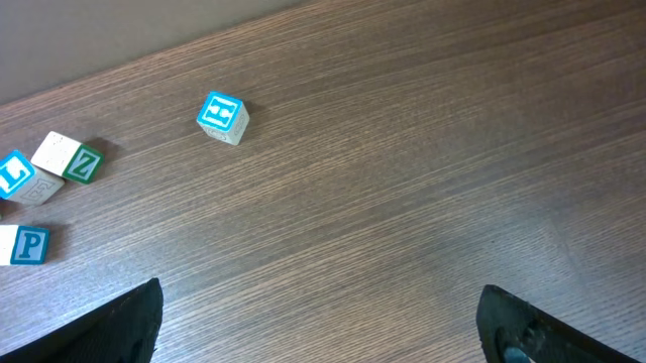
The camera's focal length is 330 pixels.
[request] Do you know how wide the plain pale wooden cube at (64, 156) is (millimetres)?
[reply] Approx. 30 millimetres
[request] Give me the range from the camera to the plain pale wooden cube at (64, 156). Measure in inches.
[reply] Approx. 10.3 inches
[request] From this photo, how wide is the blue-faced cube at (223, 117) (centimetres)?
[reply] Approx. 3.9 centimetres
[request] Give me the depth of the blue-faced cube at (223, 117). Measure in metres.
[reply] Approx. 0.271 metres
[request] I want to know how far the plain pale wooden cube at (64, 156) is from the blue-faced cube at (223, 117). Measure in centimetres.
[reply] Approx. 13.2 centimetres
